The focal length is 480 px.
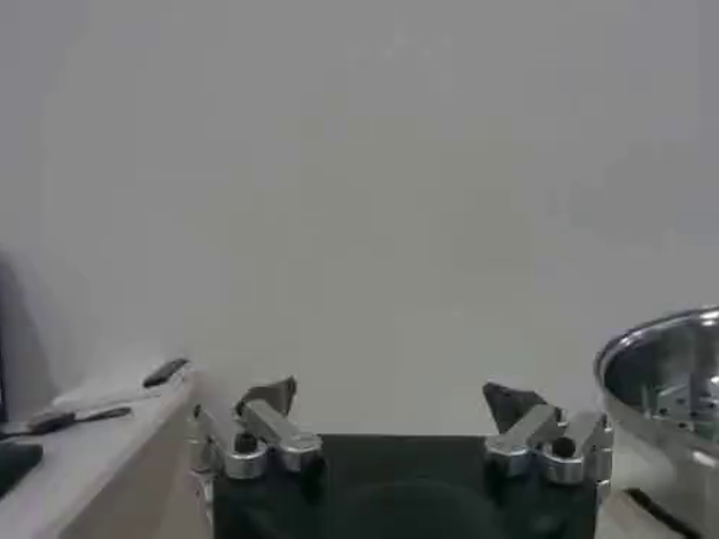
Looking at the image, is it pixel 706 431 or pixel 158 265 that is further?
pixel 158 265

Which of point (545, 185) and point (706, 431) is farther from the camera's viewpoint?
point (545, 185)

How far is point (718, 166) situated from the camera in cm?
60.5

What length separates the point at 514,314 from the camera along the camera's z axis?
66.9cm

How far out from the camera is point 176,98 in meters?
0.66

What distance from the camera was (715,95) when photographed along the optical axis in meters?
0.59

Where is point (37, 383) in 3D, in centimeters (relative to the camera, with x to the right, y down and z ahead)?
(-48.5, 17.1, 72.9)

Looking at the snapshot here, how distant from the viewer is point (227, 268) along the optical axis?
0.69 m

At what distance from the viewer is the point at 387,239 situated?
2.188 ft

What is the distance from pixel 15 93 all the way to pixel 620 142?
2.681ft

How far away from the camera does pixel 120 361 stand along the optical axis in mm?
720

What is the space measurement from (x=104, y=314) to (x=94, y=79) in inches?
12.94

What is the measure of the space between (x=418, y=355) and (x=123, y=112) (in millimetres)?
531

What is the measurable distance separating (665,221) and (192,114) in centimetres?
64.8

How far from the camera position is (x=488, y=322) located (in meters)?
0.67

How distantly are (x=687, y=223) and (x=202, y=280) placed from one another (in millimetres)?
662

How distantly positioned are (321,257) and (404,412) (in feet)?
0.84

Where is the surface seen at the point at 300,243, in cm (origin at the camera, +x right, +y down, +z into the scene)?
(-8.2, -3.6, 67.7)

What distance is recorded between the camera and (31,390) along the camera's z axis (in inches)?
28.69

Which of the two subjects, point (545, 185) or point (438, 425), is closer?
point (545, 185)

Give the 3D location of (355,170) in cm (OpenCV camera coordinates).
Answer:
(-0.6, -13.4, 65.6)
